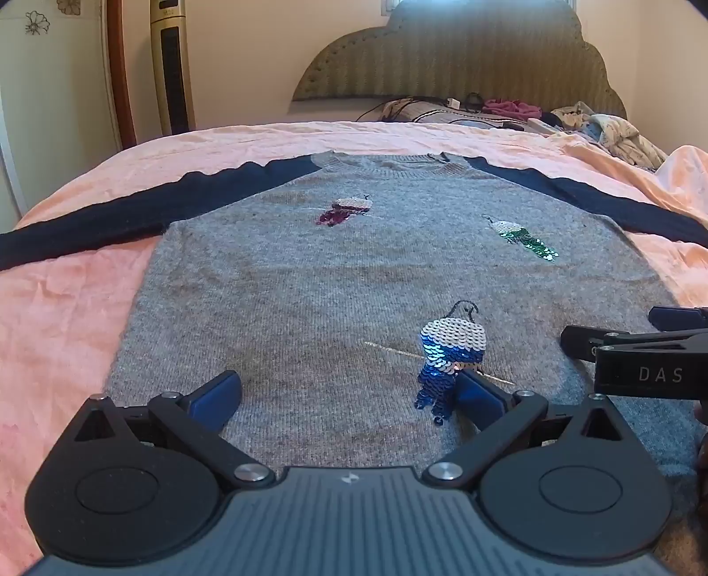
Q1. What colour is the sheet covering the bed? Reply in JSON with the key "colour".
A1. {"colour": "pink"}

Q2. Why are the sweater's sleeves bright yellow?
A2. They aren't yellow; they're dark navy.

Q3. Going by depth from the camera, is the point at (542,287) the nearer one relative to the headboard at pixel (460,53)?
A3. yep

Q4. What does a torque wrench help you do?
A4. It lets you tighten a bolt or nut to a specific torque.

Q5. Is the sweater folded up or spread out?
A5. The sweater is spread out flat with its sleeves stretched to either side.

